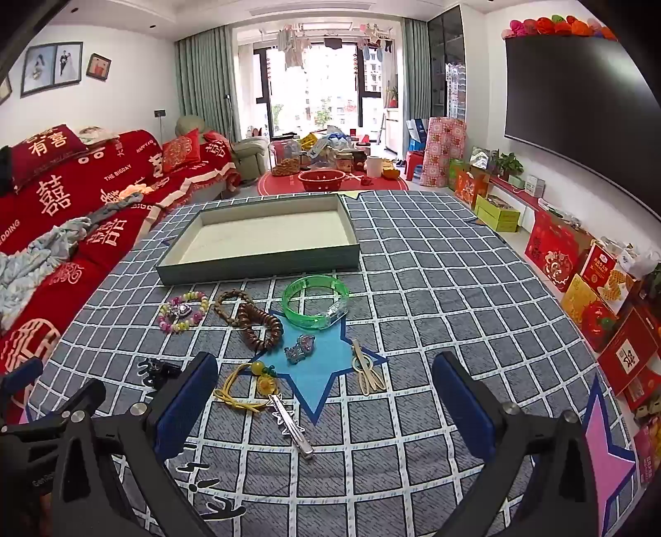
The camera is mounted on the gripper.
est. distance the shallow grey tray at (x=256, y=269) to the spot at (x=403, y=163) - 350.0 cm
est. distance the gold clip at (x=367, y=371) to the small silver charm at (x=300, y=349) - 6.5 cm
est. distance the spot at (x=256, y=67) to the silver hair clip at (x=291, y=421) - 524.8 cm
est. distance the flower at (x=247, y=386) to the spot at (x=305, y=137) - 174.2 cm
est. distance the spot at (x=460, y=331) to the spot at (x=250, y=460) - 23.5 cm
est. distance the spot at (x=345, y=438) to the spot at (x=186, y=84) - 399.4 cm
